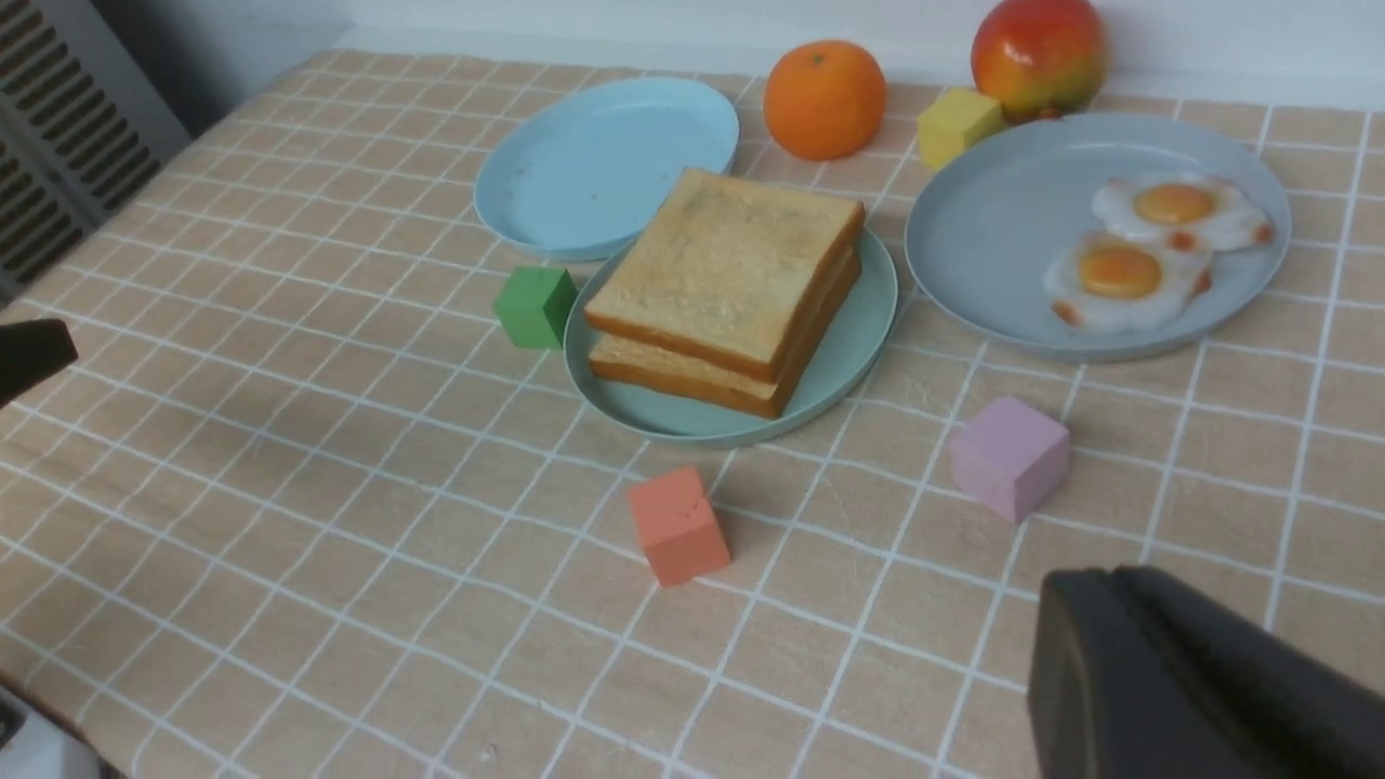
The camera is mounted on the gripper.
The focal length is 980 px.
the pink cube located at (1011, 457) width estimate = 1.9 in
depth reading for the orange-red cube located at (680, 525) = 16.8 in
the orange-red cube located at (680, 525) aperture needed = 1.4 in
distance from the pink cube located at (1011, 457) to the orange-red cube located at (680, 525) = 5.6 in
the pink cube located at (1011, 457) depth (from camera) = 16.1 in
